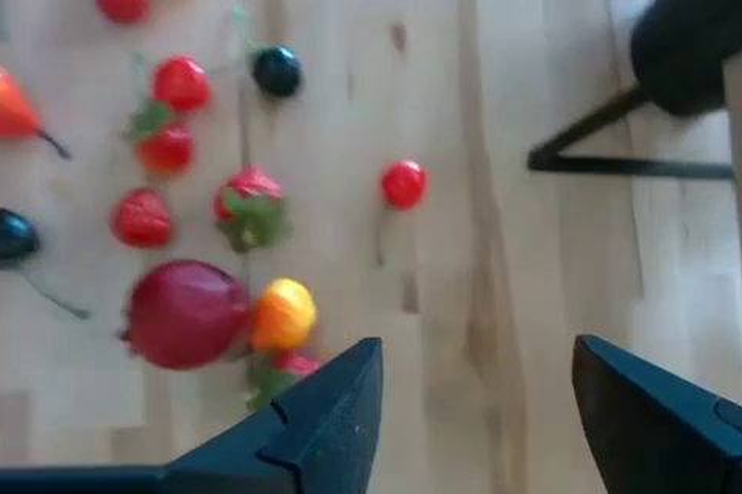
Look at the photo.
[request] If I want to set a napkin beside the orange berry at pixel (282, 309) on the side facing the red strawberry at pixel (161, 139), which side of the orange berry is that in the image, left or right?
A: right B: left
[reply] B
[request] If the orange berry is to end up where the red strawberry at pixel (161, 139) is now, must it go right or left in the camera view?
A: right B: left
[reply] B
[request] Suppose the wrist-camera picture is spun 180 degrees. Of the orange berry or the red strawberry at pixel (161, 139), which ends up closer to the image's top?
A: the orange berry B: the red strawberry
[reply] A
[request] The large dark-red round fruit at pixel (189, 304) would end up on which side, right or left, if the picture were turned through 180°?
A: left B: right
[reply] B
